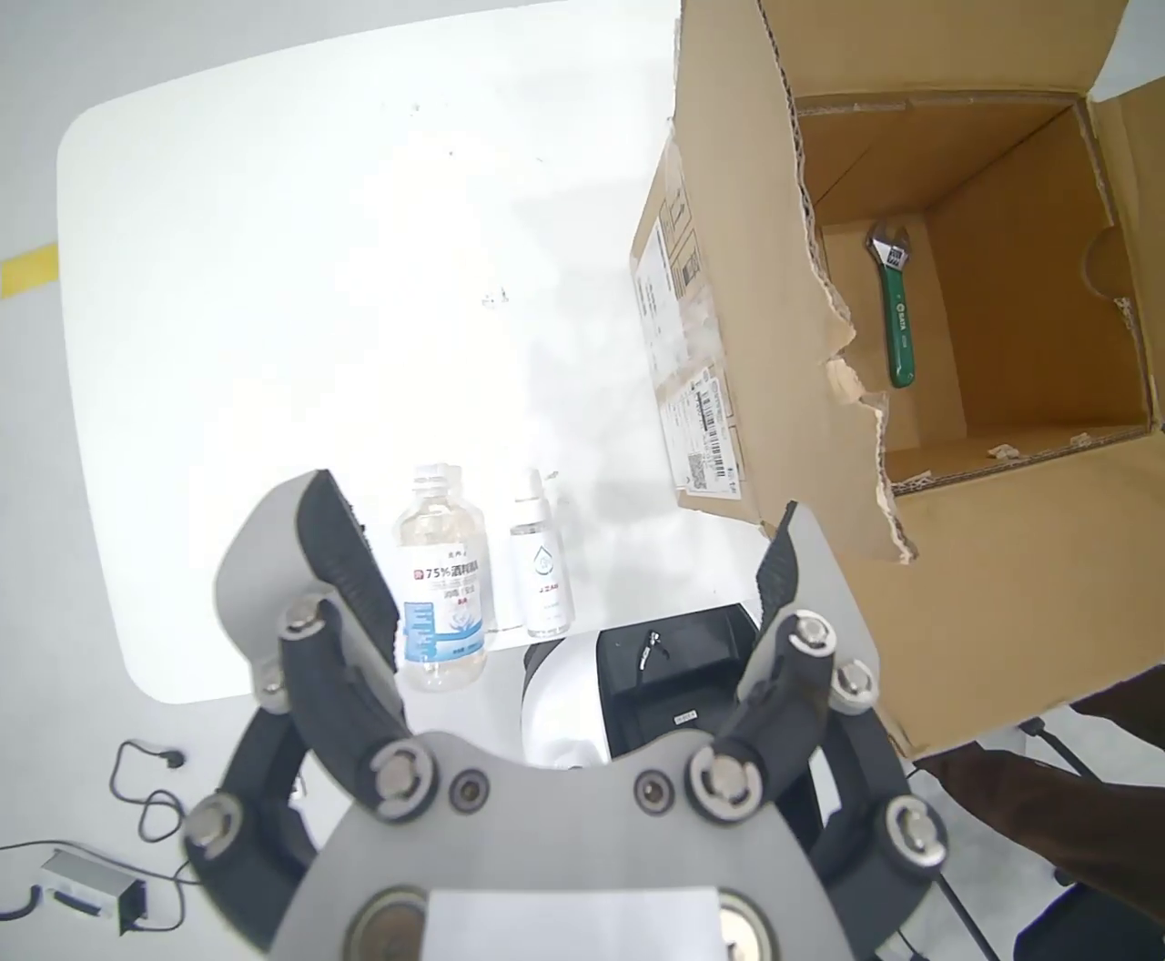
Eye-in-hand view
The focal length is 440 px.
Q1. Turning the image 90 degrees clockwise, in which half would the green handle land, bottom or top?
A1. bottom

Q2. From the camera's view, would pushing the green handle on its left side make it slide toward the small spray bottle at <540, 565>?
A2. no

